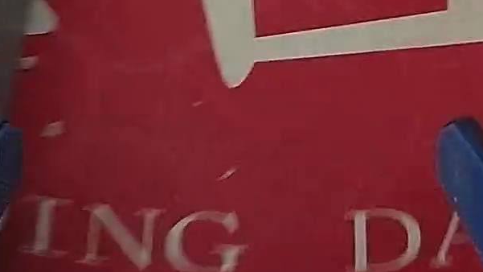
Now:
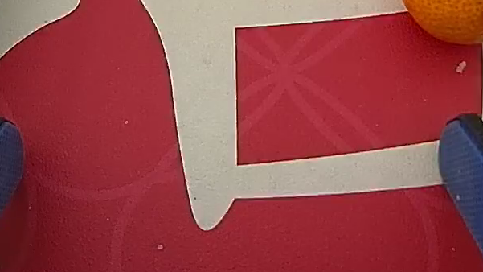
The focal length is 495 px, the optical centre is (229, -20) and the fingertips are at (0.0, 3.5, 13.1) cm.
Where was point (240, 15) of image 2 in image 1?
out of view
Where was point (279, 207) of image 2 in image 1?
[290, 66]
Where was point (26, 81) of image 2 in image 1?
out of view
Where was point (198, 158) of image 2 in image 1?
[224, 35]
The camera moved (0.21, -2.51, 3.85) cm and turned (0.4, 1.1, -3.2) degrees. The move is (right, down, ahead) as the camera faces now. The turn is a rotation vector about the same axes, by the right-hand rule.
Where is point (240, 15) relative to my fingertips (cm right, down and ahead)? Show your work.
In image 1: out of view, so can't triangulate
Depth ≈ 13.7 cm
Right of the camera = (x - centre x) × depth / focal length = (240 - 229) × 13.7 / 495 = 0.3 cm
Down from the camera = (y - centre y) × depth / focal length = (15 - (-20)) × 13.7 / 495 = 1.0 cm
Offset = (right, down, depth) - fingertips = (0.3, 1.0, 13.7) - (0.0, 3.5, 13.1) = (0.3, -2.5, 0.6) cm
Between the fingers? no
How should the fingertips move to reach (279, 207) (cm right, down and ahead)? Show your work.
In image 1: (290, 66)
Lens distortion: too large to triangulate
Depth ≈ 10.5 cm
Right of the camera ≈ 1.2 cm
Down from the camera ≈ 5.2 cm
Offset = (right, down, depth) - fingertips = (1.2, 5.2, 10.5) - (0.0, 3.5, 13.1) = (1.2, 1.7, -2.6) cm
Between the fingers? maybe
